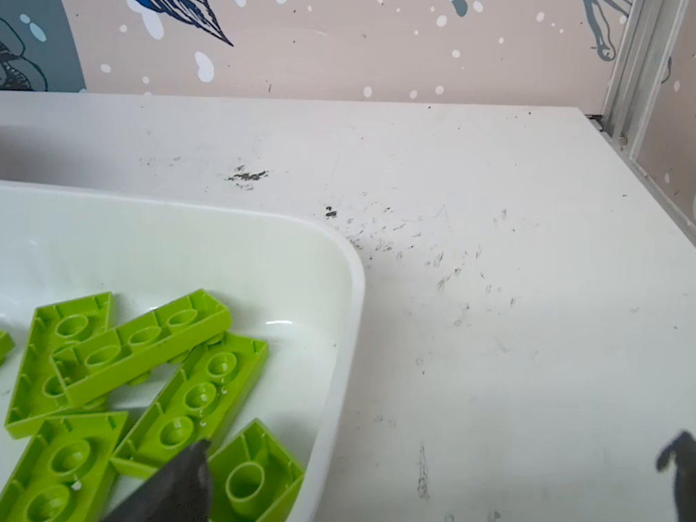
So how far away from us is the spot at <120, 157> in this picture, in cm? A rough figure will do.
It's roughly 40 cm from the lens.
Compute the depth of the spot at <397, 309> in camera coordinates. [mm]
The camera is 274 mm from the spot at <397, 309>.
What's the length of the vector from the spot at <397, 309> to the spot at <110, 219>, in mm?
I get 150 mm.
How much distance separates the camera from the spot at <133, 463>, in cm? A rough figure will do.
I'd estimate 20 cm.
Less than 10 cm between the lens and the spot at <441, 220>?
nope
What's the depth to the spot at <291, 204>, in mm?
About 353 mm.
